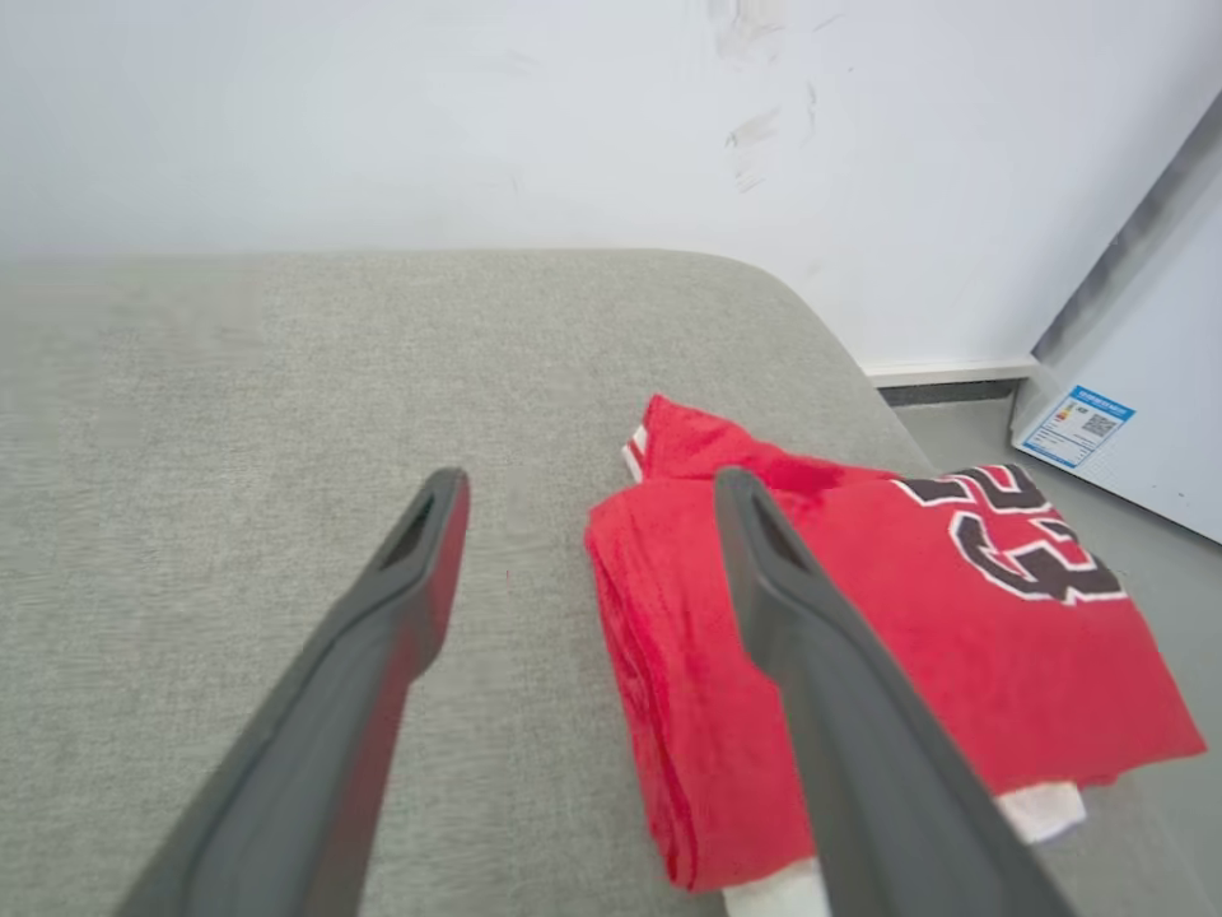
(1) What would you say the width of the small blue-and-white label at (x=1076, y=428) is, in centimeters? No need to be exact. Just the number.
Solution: 10
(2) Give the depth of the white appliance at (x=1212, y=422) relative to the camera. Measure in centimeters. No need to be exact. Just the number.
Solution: 68
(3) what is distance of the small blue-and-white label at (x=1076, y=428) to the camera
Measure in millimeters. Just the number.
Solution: 765
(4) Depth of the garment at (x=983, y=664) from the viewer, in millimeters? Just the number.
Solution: 199
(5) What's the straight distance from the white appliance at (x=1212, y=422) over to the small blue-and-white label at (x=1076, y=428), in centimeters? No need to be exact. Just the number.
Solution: 13
